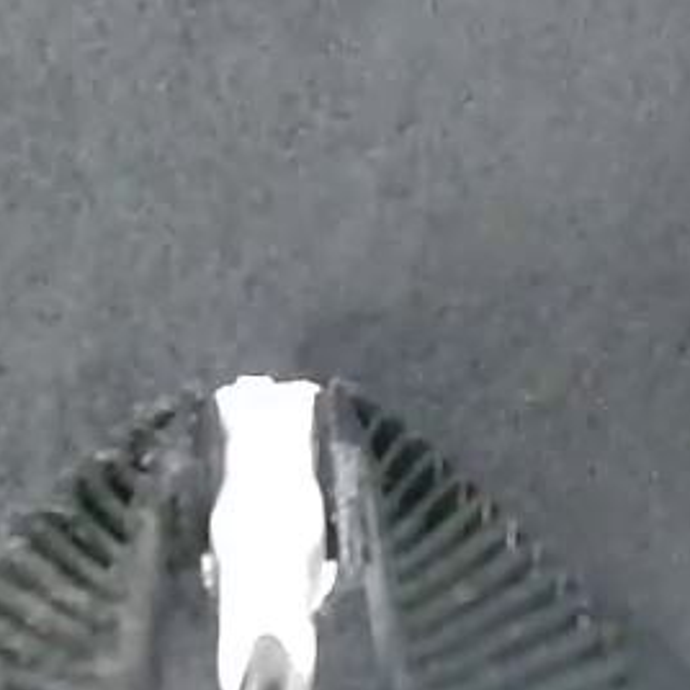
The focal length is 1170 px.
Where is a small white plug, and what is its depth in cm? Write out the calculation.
Position in the image: (263, 534)
Endpoints: (209, 547), (325, 547)
Size in the image = 325 - 209 = 116 px
Real size: about 1.1 cm
Distance = focal length * real size / size in the image = 1170 * 1.1 / 116 = 11.1 cm
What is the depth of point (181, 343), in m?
0.136
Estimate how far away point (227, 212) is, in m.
0.134
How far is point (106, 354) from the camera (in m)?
0.135
